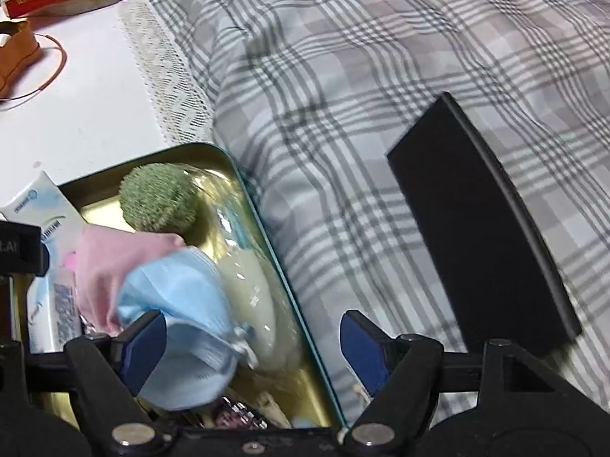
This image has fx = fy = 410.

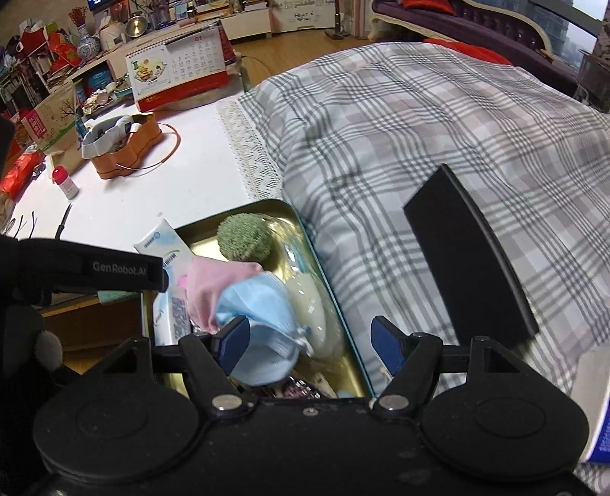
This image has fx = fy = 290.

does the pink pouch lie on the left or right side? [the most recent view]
Left.
